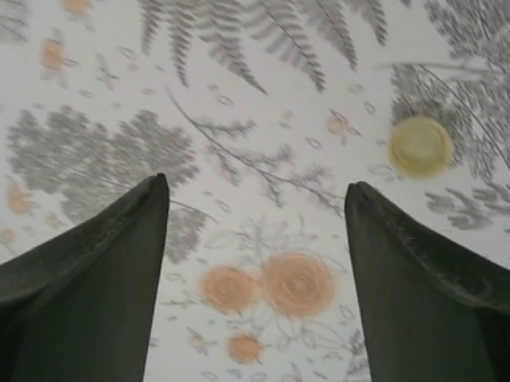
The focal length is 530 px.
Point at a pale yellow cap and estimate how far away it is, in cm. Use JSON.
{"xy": [421, 152], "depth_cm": 25.8}
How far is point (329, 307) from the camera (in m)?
0.289
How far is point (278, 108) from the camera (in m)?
0.271
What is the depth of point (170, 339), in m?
0.319
